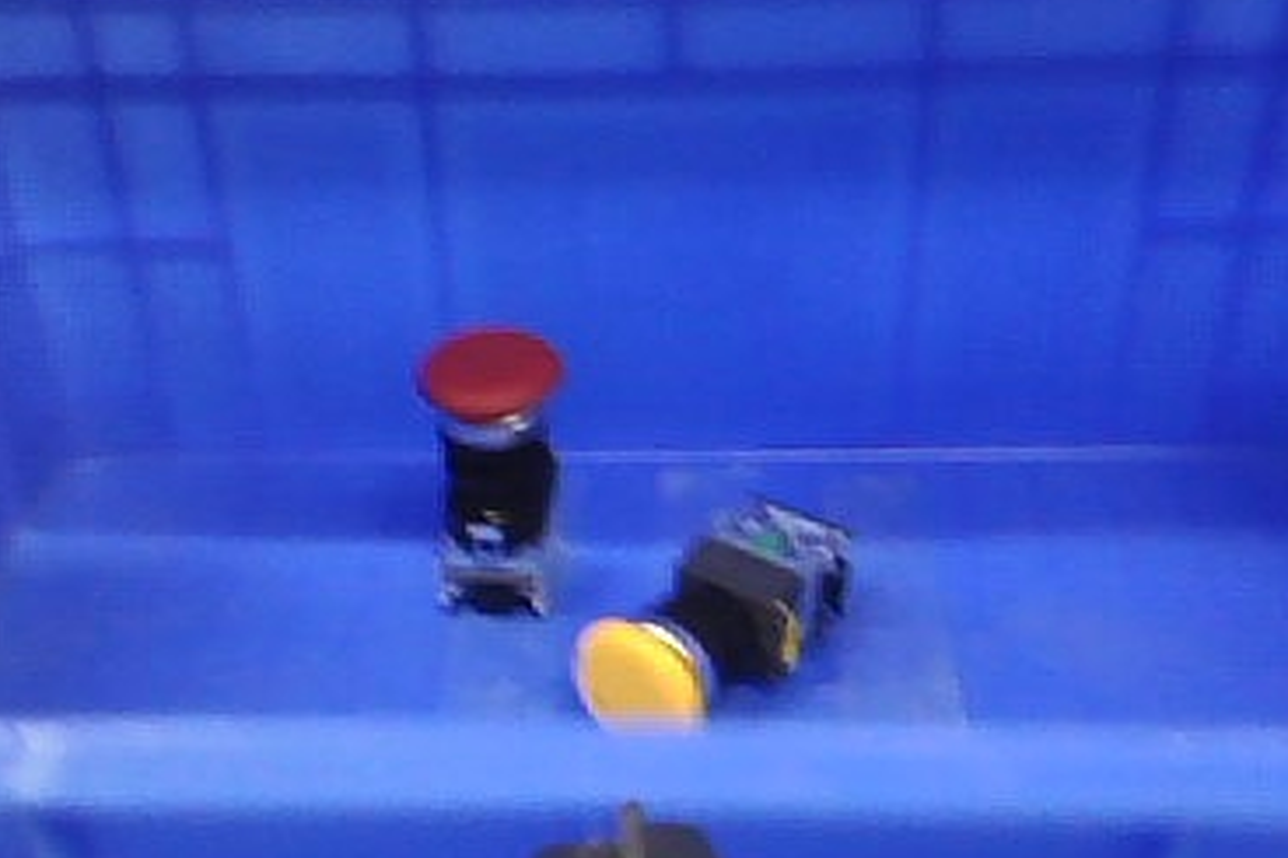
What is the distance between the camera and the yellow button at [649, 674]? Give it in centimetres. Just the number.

43.1

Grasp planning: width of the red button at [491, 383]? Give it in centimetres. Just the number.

3.9

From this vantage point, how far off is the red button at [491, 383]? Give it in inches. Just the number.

17.7

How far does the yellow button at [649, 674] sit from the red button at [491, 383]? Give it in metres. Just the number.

0.086

